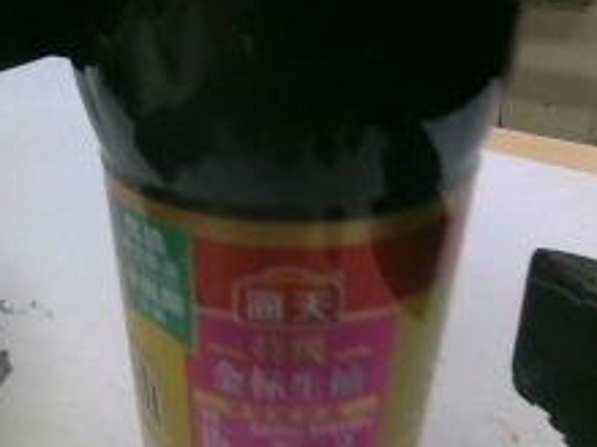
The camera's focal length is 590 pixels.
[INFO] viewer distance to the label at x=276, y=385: 0.089 meters
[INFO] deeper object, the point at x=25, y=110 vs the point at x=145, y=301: The point at x=25, y=110
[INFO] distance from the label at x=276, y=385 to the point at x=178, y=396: 0.019 meters
